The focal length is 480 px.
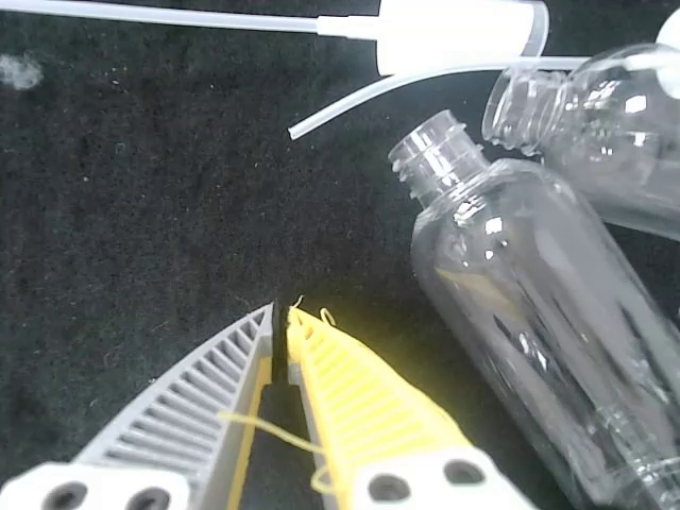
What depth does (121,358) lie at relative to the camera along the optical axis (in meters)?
0.15

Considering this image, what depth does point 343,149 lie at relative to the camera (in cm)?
14.9

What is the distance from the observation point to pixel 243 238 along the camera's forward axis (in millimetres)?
149

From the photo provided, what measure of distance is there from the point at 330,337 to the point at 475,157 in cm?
5.9

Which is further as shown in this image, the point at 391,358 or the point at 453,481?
the point at 391,358

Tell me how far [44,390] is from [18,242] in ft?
0.15

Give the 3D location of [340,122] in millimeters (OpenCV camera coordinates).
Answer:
(3, -40, 149)

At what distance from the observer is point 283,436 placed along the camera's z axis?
0.15m

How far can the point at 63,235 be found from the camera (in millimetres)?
148

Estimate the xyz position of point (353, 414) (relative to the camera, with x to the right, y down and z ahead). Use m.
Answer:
(0.005, 0.032, 0.096)

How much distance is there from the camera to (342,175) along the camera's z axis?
14.9 centimetres

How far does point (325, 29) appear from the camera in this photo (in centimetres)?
15.1

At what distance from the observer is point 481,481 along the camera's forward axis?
75 millimetres

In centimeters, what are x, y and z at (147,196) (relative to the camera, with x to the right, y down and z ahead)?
(-5.6, -1.7, 14.9)

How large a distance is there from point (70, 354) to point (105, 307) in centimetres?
1.7

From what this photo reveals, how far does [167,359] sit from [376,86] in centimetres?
10.5

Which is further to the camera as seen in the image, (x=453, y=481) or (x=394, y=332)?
(x=394, y=332)

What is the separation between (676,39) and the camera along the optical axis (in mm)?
143

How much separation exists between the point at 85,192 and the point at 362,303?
0.299ft

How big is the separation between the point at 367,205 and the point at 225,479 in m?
0.09
